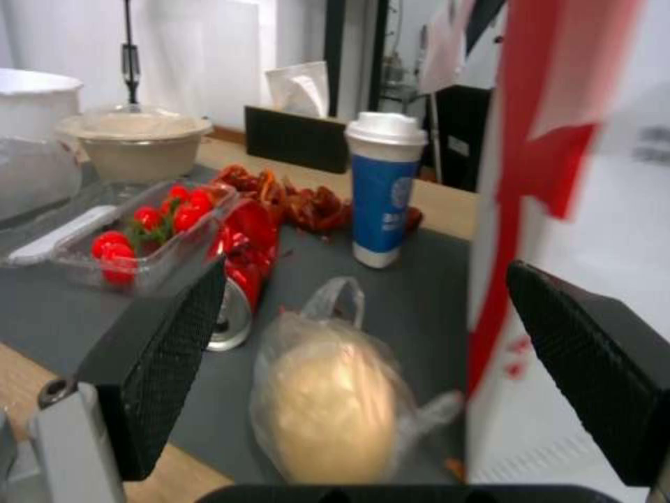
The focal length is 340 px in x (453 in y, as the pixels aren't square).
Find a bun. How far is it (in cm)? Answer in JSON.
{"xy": [331, 405], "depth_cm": 17.7}
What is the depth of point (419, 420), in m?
0.209
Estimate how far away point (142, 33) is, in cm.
87.8
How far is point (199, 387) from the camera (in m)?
0.240
